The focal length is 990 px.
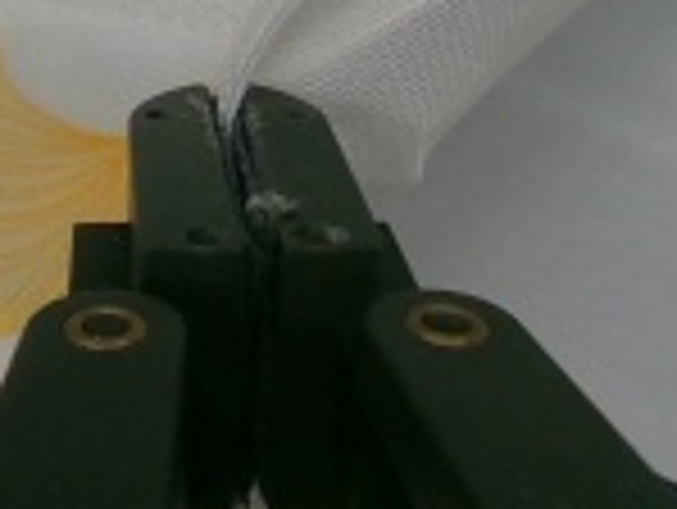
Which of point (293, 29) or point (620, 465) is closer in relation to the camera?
point (620, 465)

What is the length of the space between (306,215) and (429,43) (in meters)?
0.049

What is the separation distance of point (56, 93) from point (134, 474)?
0.120m

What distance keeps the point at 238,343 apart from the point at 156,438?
0.067 feet

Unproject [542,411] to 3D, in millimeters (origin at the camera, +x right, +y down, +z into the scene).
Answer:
(12, 10, 67)

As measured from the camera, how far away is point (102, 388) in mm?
64

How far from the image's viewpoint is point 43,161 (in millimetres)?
162

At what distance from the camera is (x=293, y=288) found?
0.078 m

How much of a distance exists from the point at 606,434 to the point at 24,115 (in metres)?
0.126

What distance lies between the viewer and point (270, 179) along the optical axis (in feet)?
0.284

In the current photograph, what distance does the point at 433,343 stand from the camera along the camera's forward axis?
0.074 metres

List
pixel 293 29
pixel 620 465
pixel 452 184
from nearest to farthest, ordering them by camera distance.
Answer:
pixel 620 465 → pixel 293 29 → pixel 452 184

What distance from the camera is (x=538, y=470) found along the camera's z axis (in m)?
0.062

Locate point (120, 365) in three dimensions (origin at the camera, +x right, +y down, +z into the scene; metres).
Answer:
(-0.015, 0.008, 0.067)

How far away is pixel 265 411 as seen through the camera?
81 mm

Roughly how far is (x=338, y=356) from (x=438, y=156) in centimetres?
8.6

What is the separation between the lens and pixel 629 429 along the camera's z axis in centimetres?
14.7

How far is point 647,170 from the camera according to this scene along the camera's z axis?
158mm

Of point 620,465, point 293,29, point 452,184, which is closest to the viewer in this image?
point 620,465

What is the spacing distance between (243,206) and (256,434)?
1.9 cm

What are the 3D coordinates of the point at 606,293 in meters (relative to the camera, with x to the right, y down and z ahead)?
(0.038, 0.005, 0.153)
